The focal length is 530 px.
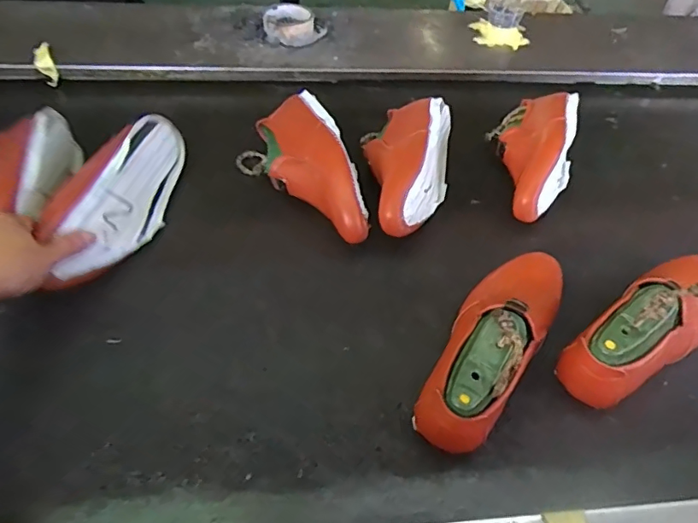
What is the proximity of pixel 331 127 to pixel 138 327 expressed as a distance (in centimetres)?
33.0

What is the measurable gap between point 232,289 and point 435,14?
2.519ft

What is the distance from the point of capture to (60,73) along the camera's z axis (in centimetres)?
87.8

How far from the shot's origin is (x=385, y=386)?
54.4 centimetres

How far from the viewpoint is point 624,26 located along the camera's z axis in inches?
38.67

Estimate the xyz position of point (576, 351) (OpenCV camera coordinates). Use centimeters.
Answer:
(22.9, 9.0, 52.3)

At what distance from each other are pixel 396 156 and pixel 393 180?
0.042 m

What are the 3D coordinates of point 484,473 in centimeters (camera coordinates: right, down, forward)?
(12.7, 19.8, 48.9)

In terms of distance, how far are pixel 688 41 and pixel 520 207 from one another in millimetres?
679

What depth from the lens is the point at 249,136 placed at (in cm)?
91.4

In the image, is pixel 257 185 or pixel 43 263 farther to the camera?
pixel 257 185

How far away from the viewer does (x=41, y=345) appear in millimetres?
547

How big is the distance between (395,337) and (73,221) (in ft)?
1.216

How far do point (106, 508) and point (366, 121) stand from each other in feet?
2.232

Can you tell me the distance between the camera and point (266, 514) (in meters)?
0.470

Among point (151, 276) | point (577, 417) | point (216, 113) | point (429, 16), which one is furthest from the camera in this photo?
point (429, 16)

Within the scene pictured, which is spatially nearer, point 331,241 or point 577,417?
point 577,417

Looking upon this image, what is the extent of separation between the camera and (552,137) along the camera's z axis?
2.268 ft

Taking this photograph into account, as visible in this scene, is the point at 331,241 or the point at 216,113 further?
the point at 216,113

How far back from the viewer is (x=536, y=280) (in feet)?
1.917

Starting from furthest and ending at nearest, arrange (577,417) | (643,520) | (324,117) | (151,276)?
(324,117)
(151,276)
(577,417)
(643,520)

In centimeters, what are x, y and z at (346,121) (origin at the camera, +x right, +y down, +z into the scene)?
(-0.4, -24.1, 91.1)

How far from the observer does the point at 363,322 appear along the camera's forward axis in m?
0.590
